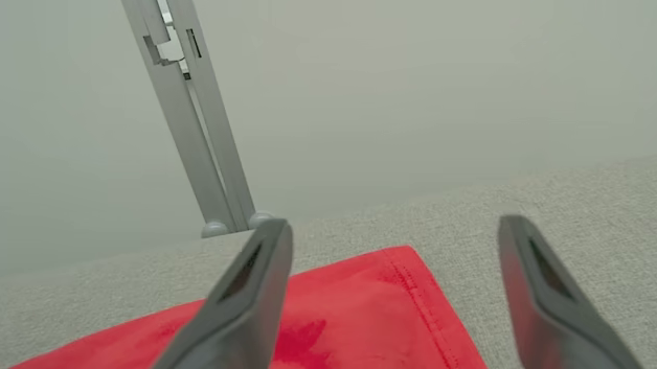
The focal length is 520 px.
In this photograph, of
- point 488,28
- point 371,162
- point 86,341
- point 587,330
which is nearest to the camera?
point 587,330

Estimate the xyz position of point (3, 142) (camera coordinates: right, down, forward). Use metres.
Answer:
(-0.425, -0.055, 0.707)

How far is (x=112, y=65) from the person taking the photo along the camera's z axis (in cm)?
66.8

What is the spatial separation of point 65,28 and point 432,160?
49.3 centimetres

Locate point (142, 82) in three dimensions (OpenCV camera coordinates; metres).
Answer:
(-0.234, -0.130, 0.676)

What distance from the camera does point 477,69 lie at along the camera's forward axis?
2.173 ft

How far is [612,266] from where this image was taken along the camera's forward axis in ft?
0.975

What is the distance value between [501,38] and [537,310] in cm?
63.0

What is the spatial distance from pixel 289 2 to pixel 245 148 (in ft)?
0.658

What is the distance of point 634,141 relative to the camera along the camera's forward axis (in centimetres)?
69.7

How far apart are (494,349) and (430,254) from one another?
0.320 feet

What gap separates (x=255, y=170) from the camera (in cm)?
72.6

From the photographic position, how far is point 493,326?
0.270m

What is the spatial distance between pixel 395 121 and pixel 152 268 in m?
0.386

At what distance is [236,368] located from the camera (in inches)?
3.22

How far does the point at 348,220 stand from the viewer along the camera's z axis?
0.426 metres

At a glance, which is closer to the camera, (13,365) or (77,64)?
(13,365)

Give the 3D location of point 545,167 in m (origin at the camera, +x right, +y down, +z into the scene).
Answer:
(0.309, -0.024, 0.713)

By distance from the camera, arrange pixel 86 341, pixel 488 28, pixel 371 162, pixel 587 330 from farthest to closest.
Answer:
pixel 371 162
pixel 488 28
pixel 86 341
pixel 587 330

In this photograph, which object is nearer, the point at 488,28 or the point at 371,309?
the point at 371,309

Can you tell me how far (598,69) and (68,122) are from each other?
2.302ft

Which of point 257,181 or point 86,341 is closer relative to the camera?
point 86,341

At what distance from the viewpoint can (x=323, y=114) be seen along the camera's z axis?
0.690 meters
